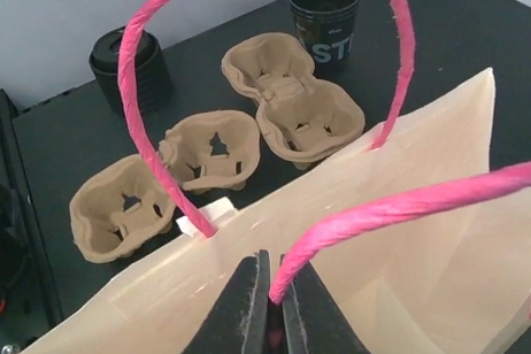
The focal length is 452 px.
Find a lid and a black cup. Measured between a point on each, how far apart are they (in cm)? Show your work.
Lid: at (107, 52), depth ≈ 55.3 cm
Black cup: at (325, 20), depth ≈ 53.0 cm
Gap in the image plane ≈ 26.6 cm
Depth gap = 55.3 - 53.0 = 2.3 cm
Straight-line distance = sqrt(gap in the image plane^2 + depth gap^2) = sqrt(26.6^2 + 2.3^2) = 26.7 cm
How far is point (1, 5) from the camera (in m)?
0.592
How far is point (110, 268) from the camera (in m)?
0.442
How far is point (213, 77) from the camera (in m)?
0.629
